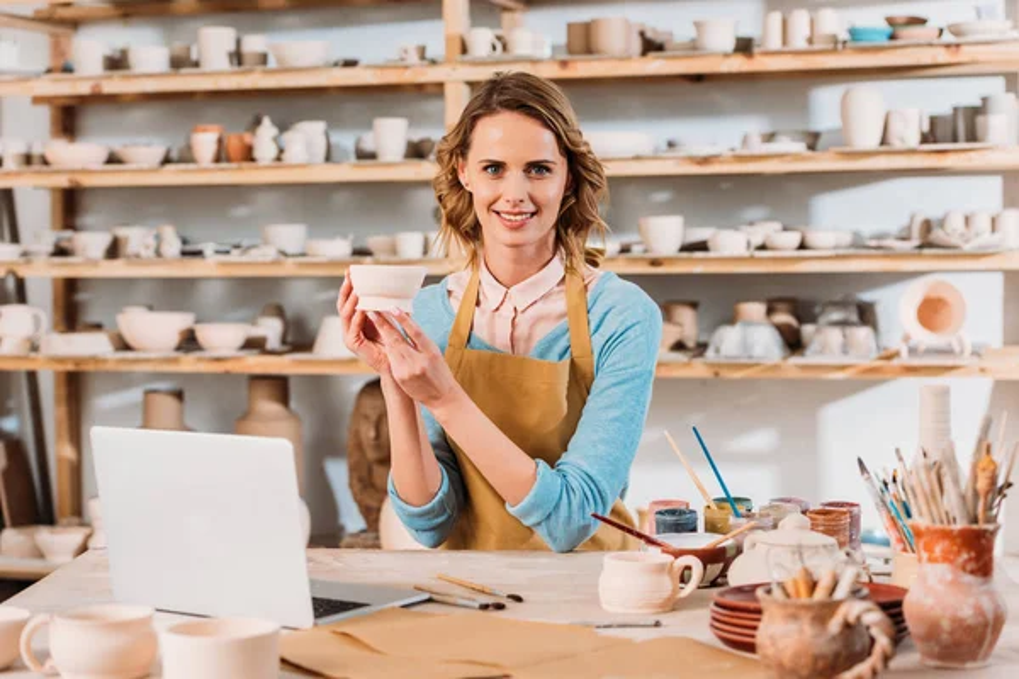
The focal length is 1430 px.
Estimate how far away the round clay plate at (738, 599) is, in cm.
167.2
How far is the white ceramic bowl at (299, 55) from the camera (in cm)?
447.3
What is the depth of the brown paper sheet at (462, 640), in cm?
168.4
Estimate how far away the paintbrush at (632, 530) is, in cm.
195.8
